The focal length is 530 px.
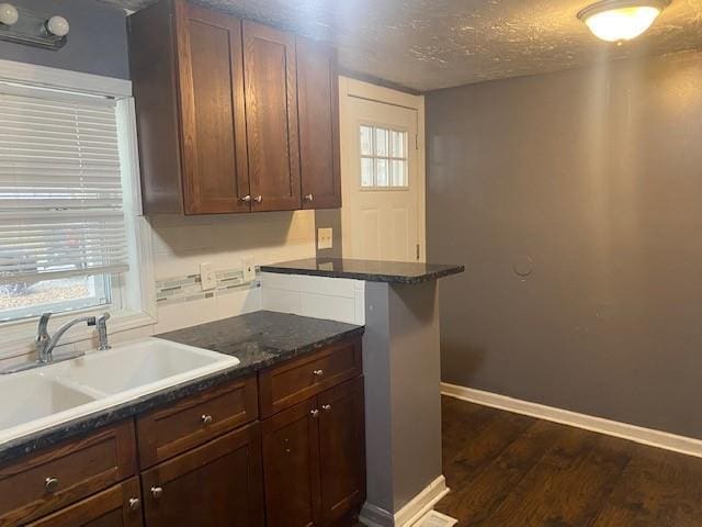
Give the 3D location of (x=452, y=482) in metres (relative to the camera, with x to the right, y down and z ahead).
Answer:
(0.50, 1.08, 2.63)

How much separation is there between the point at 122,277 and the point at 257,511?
40.7 inches

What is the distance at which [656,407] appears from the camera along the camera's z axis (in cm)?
295

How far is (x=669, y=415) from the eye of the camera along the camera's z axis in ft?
9.54

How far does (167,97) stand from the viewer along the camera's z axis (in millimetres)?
1917

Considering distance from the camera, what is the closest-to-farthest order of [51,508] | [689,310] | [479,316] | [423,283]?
[51,508]
[423,283]
[689,310]
[479,316]

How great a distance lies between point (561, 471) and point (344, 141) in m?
2.09

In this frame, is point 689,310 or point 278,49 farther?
point 689,310

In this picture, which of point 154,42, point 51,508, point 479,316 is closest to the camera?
point 51,508

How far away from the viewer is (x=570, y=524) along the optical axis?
7.48 feet

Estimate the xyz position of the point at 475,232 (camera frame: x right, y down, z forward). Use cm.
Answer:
(82, -20, 349)

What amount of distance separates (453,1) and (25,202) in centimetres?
168

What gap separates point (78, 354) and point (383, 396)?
1162 mm

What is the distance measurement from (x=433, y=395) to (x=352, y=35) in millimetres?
1670

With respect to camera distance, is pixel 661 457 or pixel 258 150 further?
pixel 661 457

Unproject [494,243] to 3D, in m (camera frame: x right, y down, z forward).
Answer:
(0.92, -0.13, 3.41)

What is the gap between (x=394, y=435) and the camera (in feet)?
7.30

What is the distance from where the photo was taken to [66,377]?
1.76m

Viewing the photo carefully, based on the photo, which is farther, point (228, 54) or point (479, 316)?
point (479, 316)

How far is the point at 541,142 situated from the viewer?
10.4 ft

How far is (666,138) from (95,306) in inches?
112

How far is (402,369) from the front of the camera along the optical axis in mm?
2234

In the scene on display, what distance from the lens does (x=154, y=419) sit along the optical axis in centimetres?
153
